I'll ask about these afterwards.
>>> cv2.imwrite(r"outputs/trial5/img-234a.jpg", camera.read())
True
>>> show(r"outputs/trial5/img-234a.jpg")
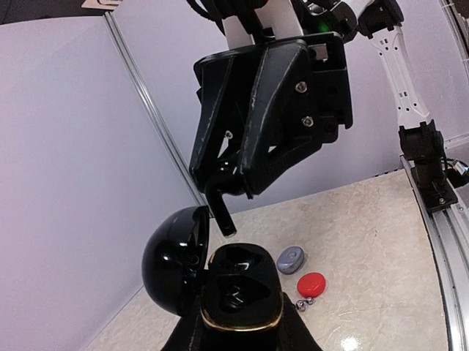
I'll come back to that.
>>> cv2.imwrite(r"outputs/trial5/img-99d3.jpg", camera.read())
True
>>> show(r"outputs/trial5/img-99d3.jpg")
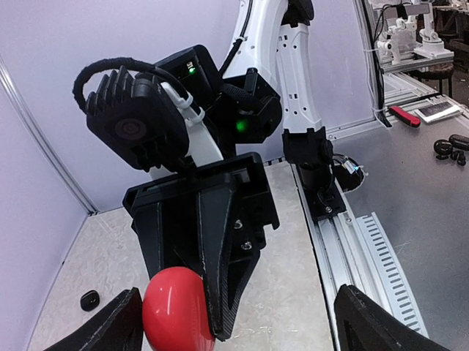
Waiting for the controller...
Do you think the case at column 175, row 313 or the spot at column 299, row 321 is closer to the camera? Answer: It's the case at column 175, row 313.
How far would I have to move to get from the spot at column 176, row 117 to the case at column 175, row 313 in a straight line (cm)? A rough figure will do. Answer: Straight line: 9 centimetres.
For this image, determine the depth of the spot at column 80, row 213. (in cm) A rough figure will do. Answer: Depth: 83 centimetres.
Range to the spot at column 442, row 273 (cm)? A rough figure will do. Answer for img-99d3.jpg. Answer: It's 29 centimetres away.
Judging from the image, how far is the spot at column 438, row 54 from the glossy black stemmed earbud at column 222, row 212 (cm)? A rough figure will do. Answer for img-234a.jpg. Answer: Just about 75 centimetres.
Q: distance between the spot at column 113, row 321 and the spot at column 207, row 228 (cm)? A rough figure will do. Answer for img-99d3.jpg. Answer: The distance is about 7 centimetres.
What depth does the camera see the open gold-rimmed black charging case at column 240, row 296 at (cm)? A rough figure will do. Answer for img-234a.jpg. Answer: Its depth is about 7 centimetres.
